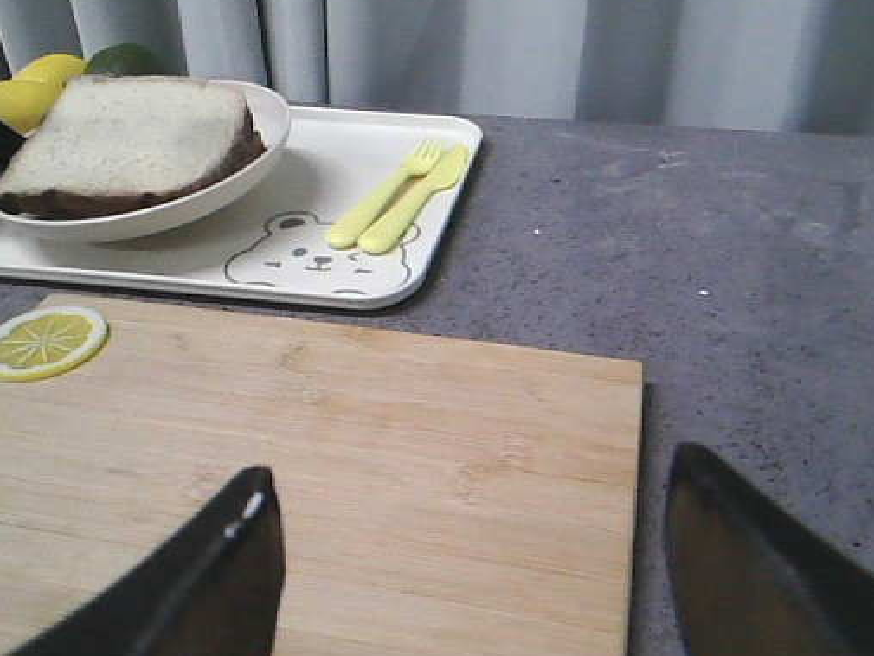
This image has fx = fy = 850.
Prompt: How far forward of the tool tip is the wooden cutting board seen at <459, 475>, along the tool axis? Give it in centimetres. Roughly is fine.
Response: Around 21 cm to go.

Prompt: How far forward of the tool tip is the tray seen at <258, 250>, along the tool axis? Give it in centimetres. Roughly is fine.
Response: Around 41 cm to go.

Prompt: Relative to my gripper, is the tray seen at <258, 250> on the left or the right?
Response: Left, no doubt.

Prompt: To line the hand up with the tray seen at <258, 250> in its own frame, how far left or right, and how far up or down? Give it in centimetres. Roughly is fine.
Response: Move the gripper 14 cm to the left and 10 cm down.

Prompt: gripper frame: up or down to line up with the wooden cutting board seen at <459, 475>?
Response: You'd move down.

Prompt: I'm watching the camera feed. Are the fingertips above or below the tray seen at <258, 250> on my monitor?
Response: The fingertips appear below the tray seen at <258, 250> in the picture.

